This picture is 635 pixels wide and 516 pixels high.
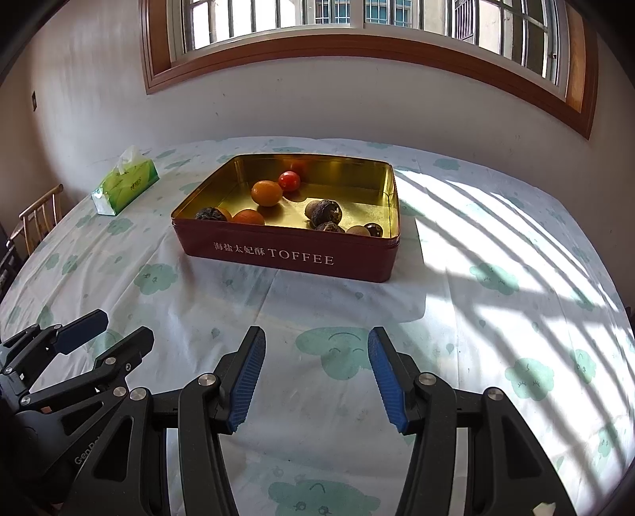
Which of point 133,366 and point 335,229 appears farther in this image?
point 335,229

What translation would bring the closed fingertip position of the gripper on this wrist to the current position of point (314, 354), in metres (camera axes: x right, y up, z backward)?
(-0.002, -0.028, -0.047)

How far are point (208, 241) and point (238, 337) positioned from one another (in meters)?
0.10

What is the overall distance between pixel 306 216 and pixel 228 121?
2.049 ft

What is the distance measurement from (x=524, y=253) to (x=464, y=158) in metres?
0.43

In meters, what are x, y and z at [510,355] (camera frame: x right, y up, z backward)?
(0.176, -0.078, -0.157)

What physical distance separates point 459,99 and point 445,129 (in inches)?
4.05

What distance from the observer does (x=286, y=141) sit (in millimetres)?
506

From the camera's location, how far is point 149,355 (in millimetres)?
167

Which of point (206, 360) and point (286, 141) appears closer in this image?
point (206, 360)

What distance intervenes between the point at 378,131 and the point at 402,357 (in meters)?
0.65

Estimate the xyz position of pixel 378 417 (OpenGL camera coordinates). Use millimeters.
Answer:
(43, -101, -140)

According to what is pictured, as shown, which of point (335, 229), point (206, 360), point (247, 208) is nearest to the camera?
point (206, 360)

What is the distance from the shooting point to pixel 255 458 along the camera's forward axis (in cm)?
12.0

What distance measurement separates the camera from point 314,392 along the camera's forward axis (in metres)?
0.15

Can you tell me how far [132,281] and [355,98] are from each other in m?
0.64

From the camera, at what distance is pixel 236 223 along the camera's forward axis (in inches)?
8.15

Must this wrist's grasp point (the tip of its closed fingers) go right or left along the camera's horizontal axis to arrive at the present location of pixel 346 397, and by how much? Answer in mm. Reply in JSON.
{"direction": "right", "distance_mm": 20}

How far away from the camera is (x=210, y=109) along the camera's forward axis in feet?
2.07

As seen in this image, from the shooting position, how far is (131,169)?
0.35m

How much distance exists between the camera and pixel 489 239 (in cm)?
26.8

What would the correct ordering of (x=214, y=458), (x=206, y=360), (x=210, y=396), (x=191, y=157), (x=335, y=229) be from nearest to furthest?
(x=214, y=458) → (x=210, y=396) → (x=206, y=360) → (x=335, y=229) → (x=191, y=157)

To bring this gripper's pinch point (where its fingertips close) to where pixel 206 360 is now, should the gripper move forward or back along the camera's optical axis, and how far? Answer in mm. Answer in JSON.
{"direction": "forward", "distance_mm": 41}

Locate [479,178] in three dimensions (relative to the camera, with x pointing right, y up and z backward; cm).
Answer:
(34.6, 19.2, -40.5)

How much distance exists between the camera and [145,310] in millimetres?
200

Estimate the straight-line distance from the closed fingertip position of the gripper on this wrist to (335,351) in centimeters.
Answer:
5.7

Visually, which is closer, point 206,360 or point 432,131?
point 206,360
